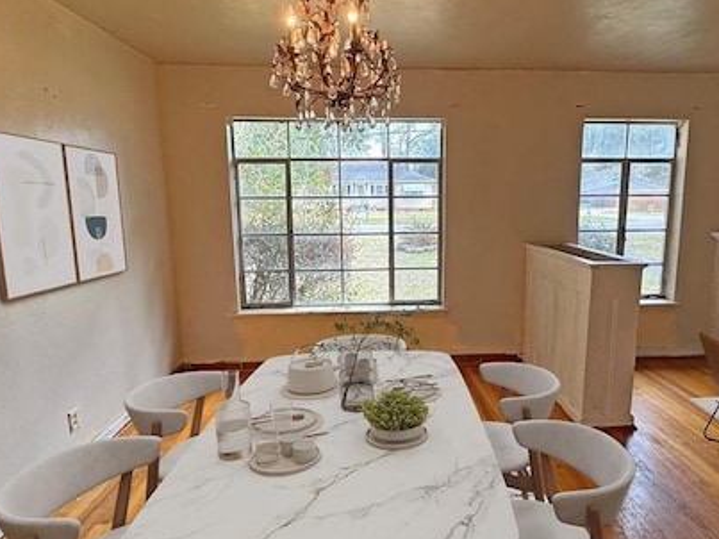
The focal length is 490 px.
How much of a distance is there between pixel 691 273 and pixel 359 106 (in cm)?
382

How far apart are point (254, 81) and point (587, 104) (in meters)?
2.81

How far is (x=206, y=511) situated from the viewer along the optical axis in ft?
3.85

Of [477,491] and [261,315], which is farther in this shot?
[261,315]

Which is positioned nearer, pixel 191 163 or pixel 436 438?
pixel 436 438

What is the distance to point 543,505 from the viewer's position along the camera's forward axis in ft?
5.12

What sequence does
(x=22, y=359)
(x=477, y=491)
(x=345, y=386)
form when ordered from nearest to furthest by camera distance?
1. (x=477, y=491)
2. (x=345, y=386)
3. (x=22, y=359)

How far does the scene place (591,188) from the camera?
4.20m

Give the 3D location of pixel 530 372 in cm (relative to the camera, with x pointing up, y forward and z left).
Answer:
(-45, 205, -76)

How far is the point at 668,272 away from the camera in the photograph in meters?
4.25

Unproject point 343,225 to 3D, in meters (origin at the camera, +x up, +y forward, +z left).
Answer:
(0.38, 4.29, 0.12)

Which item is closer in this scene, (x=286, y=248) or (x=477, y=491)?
(x=477, y=491)

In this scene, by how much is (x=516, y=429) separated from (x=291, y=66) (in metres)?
1.47

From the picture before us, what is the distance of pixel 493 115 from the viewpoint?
406 cm

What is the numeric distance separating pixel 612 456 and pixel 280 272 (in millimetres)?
3396

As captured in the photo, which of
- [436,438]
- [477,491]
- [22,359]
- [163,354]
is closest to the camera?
[477,491]

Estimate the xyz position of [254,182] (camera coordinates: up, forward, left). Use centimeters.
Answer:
(74, 424, 87)

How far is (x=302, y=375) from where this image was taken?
6.04 ft

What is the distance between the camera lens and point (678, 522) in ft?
7.04

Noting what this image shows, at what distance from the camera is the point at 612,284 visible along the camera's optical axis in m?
2.88

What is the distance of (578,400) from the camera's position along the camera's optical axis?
307 centimetres

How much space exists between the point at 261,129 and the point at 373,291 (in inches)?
66.4

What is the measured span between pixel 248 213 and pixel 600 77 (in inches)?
127
